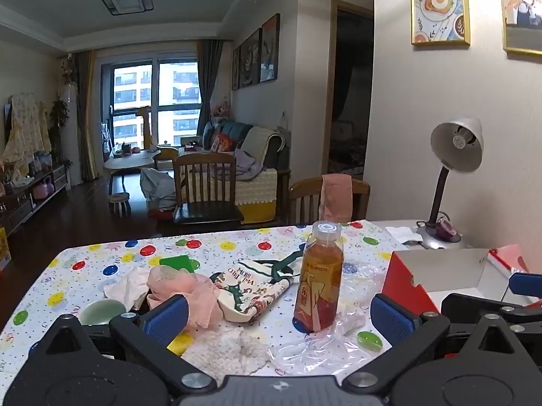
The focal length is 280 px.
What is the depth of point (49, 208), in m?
2.83
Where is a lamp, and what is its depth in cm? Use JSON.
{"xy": [456, 141], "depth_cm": 55.5}
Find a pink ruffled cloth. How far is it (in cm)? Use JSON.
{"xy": [165, 281], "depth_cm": 39.8}
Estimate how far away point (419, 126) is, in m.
0.97
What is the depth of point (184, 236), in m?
0.75
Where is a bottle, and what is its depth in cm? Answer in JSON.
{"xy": [315, 314], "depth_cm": 43.3}
